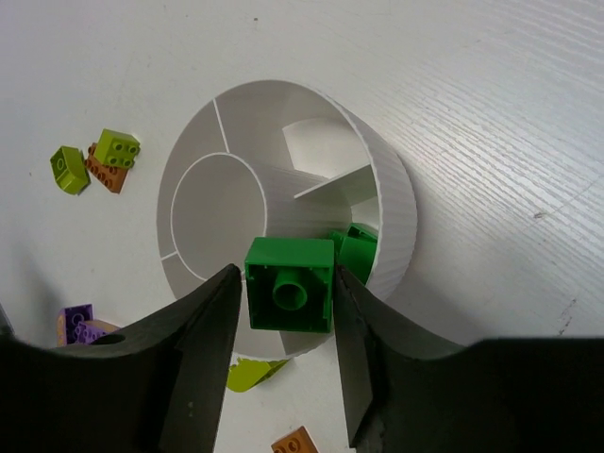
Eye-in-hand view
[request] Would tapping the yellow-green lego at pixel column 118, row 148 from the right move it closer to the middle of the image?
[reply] No.
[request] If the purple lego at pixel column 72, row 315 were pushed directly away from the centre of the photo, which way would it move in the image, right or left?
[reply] Left.
